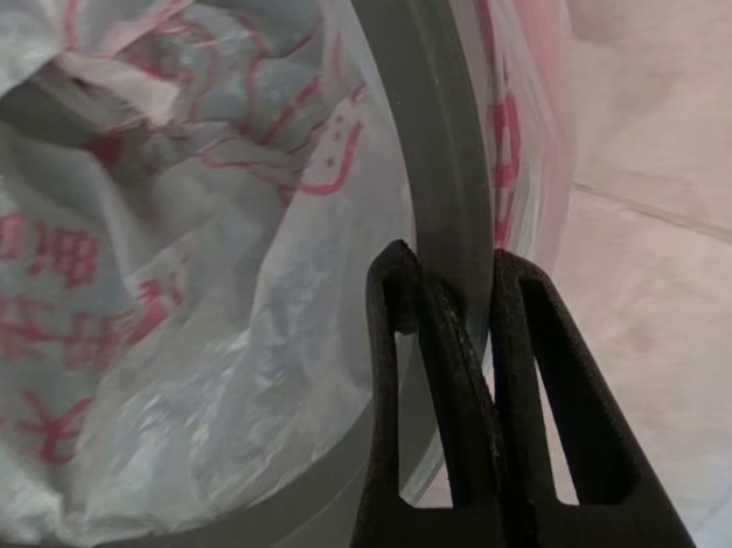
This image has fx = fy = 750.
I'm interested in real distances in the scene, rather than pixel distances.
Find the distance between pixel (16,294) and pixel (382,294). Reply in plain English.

Somewhere around 13.0 centimeters.

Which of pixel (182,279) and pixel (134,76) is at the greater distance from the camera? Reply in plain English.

The more distant is pixel (134,76).

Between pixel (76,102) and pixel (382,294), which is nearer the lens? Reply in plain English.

It looks like pixel (382,294) is nearer.

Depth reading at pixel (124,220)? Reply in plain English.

I'd say 22.2 centimeters.

